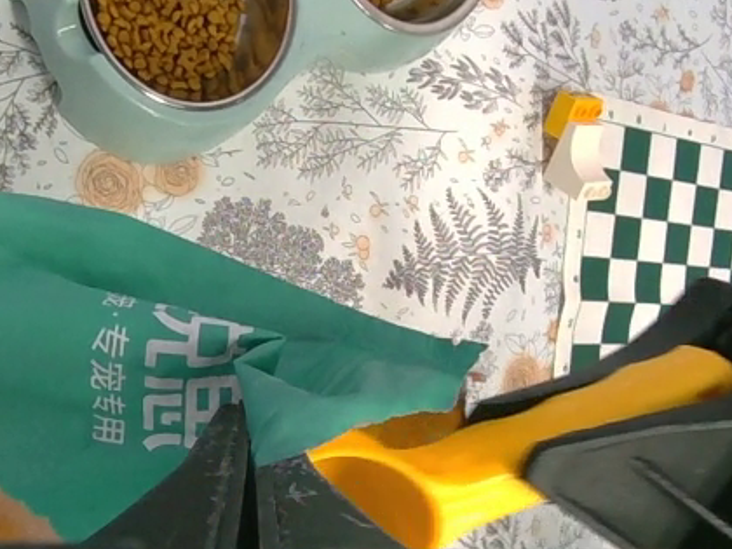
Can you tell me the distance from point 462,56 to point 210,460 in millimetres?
500

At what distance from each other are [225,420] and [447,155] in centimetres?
45.3

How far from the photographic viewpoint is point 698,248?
753 mm

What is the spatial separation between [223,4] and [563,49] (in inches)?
12.31

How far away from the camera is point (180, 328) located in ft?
0.516

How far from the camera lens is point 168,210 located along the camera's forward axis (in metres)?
0.432

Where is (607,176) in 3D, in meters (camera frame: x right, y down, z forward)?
(0.182, -0.074, 0.613)

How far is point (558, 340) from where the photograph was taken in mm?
645

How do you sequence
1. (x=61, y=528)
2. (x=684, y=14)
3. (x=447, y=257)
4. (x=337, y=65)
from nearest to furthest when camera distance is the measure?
1. (x=61, y=528)
2. (x=337, y=65)
3. (x=447, y=257)
4. (x=684, y=14)

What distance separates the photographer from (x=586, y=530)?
686mm

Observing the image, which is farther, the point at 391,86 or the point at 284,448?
the point at 391,86

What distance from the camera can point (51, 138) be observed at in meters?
0.389

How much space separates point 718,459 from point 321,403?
16.0 centimetres

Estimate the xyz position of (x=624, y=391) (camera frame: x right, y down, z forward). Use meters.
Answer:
(0.079, 0.037, 0.244)

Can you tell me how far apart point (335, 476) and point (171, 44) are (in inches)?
10.97

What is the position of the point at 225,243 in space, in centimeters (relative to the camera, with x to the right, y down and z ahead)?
(-8.7, -1.9, 45.6)

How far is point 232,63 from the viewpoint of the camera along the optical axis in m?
0.419

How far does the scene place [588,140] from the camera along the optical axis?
1.982 feet

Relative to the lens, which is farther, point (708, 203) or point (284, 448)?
point (708, 203)

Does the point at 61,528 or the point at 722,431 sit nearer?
the point at 61,528

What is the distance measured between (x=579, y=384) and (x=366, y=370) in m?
0.127

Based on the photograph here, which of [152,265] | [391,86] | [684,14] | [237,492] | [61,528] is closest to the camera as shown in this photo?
[237,492]

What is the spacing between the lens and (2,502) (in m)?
0.152
